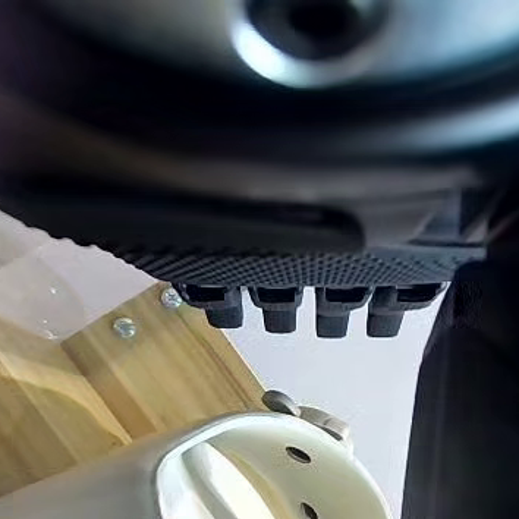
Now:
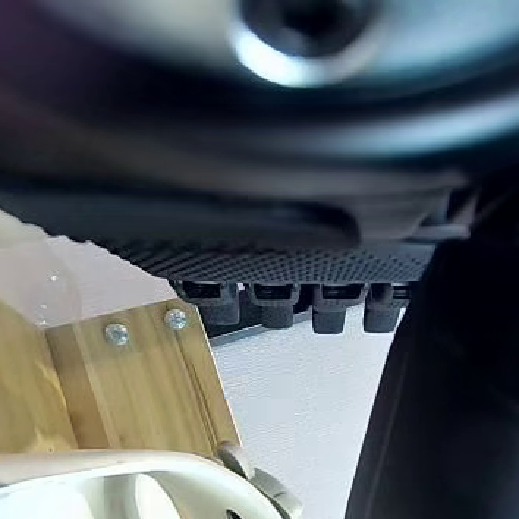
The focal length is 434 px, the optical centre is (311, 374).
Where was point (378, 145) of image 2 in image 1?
moved
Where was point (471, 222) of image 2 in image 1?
on the gripper
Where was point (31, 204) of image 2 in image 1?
on the gripper
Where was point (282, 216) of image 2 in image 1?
on the gripper
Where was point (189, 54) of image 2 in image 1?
on the gripper
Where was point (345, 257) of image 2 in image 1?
on the gripper
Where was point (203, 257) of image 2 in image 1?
on the gripper
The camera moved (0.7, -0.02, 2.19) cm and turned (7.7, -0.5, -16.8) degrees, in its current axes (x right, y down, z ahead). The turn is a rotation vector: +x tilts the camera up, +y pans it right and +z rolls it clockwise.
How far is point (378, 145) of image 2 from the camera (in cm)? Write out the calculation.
Match in image 1: it moved, so can't triangulate
Depth ≈ 4.9 cm
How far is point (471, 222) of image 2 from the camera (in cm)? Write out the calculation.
Match in image 1: it moves with the camera, so can't triangulate
Depth ≈ 5.5 cm
